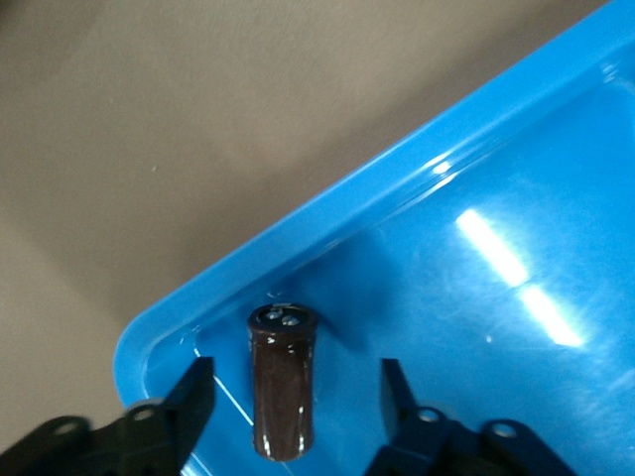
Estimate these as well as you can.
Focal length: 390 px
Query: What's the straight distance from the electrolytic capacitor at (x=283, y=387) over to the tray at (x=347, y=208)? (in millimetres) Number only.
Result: 77
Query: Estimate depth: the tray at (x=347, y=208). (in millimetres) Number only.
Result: 134
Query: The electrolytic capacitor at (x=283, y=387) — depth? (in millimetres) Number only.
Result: 154
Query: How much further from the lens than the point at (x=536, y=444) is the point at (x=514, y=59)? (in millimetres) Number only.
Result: 48
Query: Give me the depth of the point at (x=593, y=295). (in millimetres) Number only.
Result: 160
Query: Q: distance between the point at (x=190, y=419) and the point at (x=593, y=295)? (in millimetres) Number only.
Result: 166
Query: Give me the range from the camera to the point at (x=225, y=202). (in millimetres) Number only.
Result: 169
